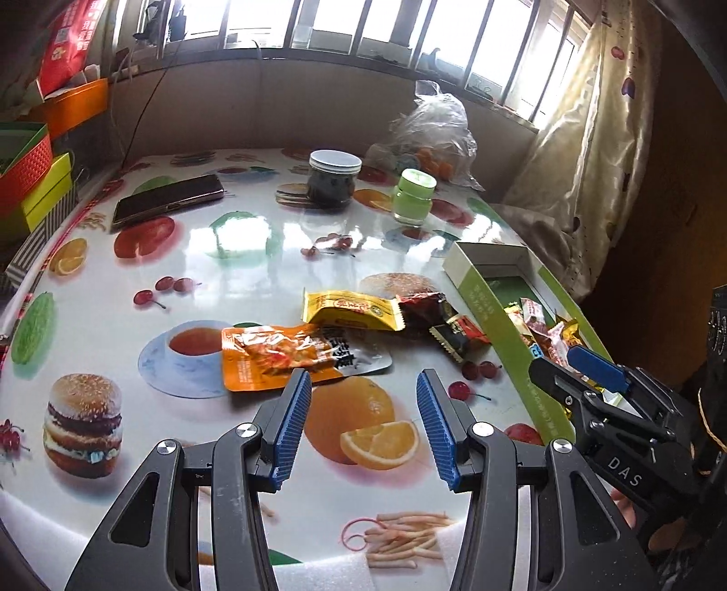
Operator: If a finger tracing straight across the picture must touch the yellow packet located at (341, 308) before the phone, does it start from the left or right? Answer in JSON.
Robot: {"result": "right"}
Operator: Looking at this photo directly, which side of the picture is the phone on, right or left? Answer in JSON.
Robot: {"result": "left"}
